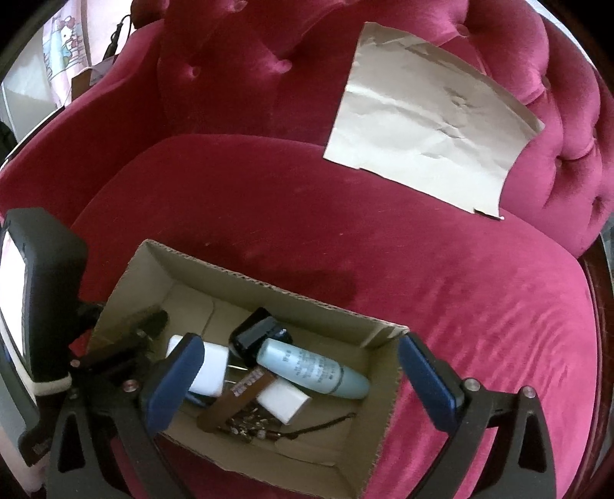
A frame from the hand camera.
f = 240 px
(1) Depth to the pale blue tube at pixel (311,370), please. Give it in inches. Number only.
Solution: 5.7
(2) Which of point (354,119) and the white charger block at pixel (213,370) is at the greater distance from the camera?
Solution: point (354,119)
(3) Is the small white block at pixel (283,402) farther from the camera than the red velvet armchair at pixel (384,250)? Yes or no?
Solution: no
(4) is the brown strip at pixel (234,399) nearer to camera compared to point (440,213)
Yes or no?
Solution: yes
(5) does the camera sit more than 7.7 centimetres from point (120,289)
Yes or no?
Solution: yes
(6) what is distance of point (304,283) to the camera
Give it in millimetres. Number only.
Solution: 225
